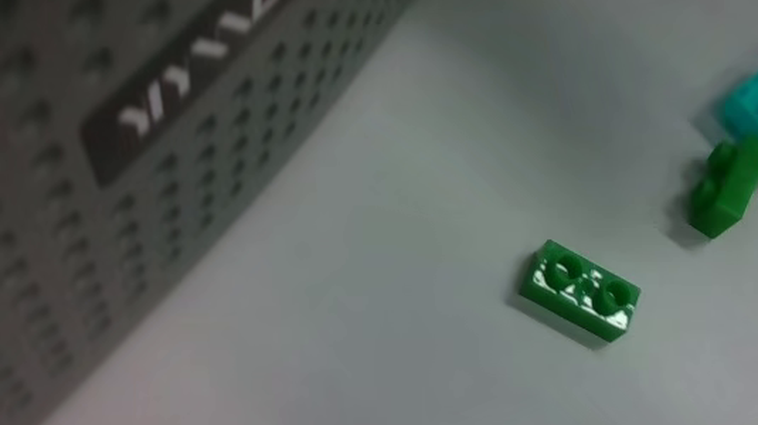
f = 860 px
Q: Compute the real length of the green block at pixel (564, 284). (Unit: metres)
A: 0.032 m.
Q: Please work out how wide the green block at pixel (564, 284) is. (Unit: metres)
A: 0.018 m.
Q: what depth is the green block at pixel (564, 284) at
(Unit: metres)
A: 0.239 m.
